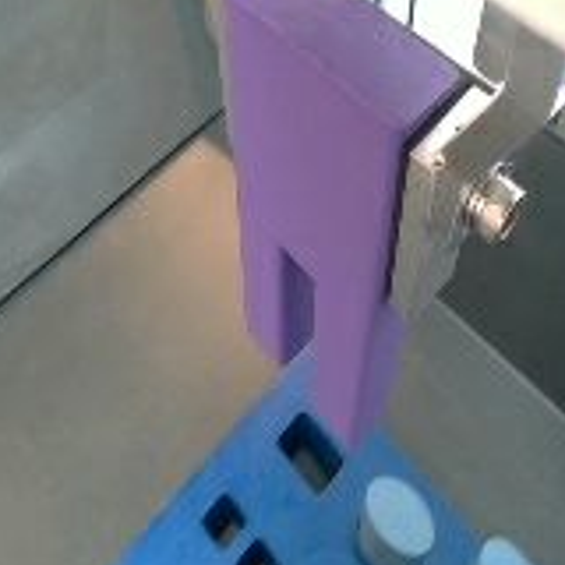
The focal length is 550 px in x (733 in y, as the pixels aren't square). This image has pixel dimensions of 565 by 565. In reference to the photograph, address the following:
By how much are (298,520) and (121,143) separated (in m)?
0.340

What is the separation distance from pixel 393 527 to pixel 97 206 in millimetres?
374

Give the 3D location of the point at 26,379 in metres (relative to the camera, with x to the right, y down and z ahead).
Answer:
(-0.216, 0.062, 0.472)

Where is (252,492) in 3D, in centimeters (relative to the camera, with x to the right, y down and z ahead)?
(-2.0, 10.7, 37.3)

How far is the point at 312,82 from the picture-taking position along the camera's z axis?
0.116m

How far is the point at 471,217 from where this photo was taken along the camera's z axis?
0.106m

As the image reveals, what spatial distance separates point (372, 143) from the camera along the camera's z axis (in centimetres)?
10.9

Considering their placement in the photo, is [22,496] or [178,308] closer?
[22,496]

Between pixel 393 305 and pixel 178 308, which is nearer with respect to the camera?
pixel 393 305

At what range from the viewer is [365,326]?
13.9 centimetres

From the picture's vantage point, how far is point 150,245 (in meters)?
0.533

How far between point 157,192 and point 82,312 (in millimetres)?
120

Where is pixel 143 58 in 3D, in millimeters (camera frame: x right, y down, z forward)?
(-141, -170, 569)

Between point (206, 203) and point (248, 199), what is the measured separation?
405 millimetres

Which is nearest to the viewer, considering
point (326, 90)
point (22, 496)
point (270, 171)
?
point (326, 90)

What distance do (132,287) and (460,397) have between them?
30.0 cm

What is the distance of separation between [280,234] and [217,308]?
353 millimetres

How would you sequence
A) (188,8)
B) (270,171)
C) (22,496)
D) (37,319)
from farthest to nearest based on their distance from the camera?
(188,8)
(37,319)
(22,496)
(270,171)

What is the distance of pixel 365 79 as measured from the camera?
4.30 inches

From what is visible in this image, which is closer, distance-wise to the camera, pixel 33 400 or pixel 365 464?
pixel 365 464

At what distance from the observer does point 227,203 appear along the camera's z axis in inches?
21.81

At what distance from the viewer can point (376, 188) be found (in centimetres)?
11.4

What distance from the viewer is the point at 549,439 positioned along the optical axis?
0.435 metres
